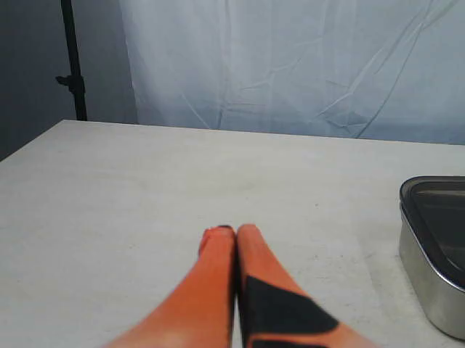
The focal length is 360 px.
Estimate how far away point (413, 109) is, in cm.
70.7
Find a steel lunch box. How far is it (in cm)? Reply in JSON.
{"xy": [428, 291], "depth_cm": 32.2}
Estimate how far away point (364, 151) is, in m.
0.65
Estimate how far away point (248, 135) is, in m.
0.69
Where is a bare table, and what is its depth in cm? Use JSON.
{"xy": [130, 217], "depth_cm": 45.3}
